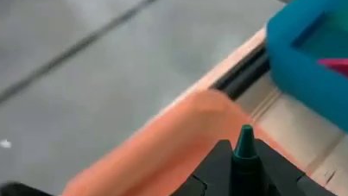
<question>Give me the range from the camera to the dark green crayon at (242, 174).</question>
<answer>8.3 cm</answer>
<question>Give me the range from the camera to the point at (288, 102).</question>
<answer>25.2 cm</answer>
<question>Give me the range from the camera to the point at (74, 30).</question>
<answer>184.3 cm</answer>
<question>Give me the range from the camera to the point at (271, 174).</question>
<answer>7.0 cm</answer>
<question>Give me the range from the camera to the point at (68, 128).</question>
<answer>141.7 cm</answer>
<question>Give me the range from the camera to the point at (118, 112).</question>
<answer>139.7 cm</answer>
